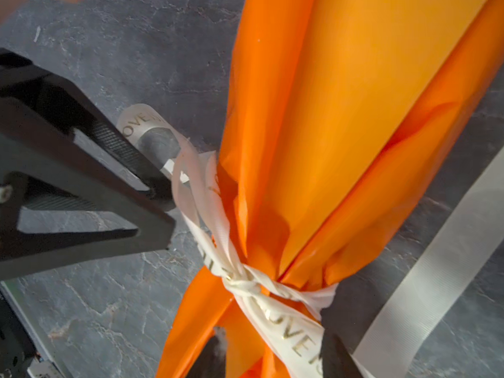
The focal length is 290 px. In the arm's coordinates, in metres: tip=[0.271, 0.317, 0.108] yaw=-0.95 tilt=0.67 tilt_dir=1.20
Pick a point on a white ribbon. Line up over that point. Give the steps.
White ribbon: pixel (258, 287)
Spot straight below the gripper: (303, 314)
Error right in the image ≈ -0.018 m
Error up in the image ≈ 0.012 m
Image right, in the arm's axes = (cos(yaw), sin(yaw)) = (cos(-0.95), sin(-0.95)) = (0.582, -0.813)
Image up, in the arm's axes = (-sin(yaw), cos(yaw)) = (0.813, 0.582)
Move = error right * image right + error up * image up = -0.018 * (0.582, -0.813) + 0.012 * (0.813, 0.582) = (-0.001, 0.022) m
Target = tip + move = (0.271, 0.317) + (-0.001, 0.022) = (0.270, 0.339) m
Length of the move = sqrt((-0.001)^2 + 0.022^2) = 0.022 m
Already lined up (within 0.02 m)? 0.022 >= 0.02, so no
